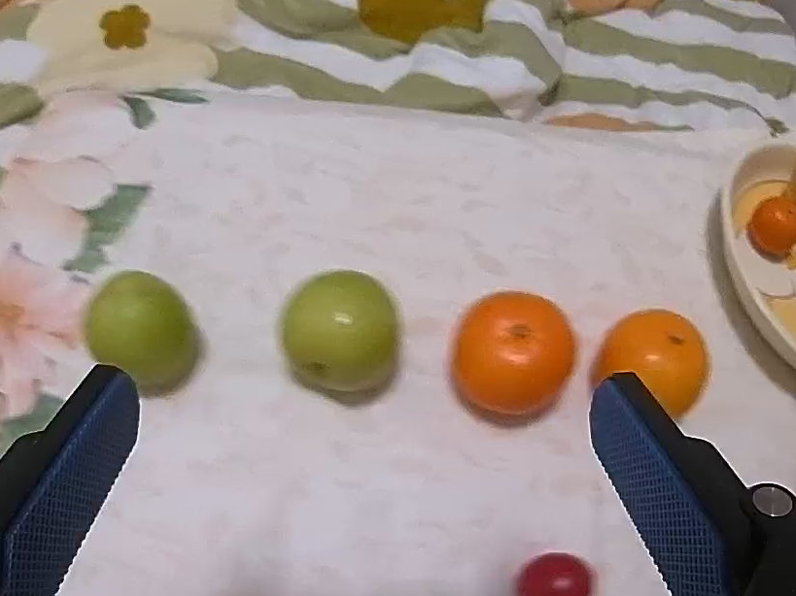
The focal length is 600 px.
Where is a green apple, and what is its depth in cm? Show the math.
Location: (341, 318)
Endpoints: (339, 271), (339, 393)
Span in pixels = 393 - 271 = 122 px
Real span: about 5.4 cm
Depth = focal length * real span / span in pixels = 600 * 5.4 / 122 = 26.6 cm
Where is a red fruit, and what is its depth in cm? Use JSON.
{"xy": [557, 581], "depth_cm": 20.0}
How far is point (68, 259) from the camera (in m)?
0.31
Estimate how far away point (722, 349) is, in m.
0.29
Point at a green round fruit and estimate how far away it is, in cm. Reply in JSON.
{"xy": [141, 327], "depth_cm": 24.3}
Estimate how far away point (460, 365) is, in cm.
25.8
